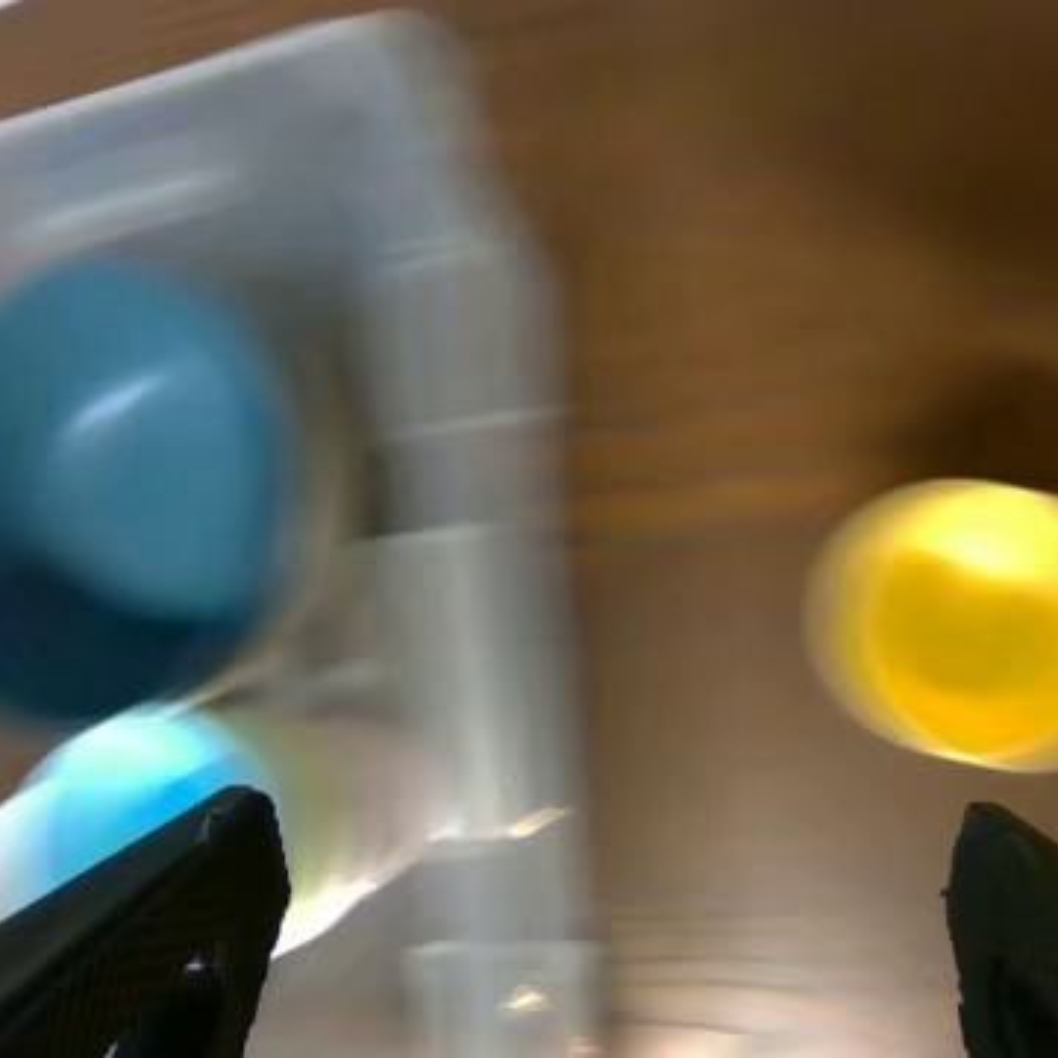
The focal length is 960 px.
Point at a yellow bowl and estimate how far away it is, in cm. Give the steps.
Pixel: (994, 603)
Endpoints: (967, 758), (1021, 487)
Apparent size = √((1021 - 967)² + (758 - 487)²) = 276 px
Actual size ≈ 7.4 cm
Distance = focal length · actual size / apparent size = 960 · 7.4 / 276 = 25.7 cm
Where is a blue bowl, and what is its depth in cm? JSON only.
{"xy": [98, 501], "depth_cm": 38.4}
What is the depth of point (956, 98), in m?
0.35
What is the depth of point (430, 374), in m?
0.40
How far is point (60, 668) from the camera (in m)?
0.35
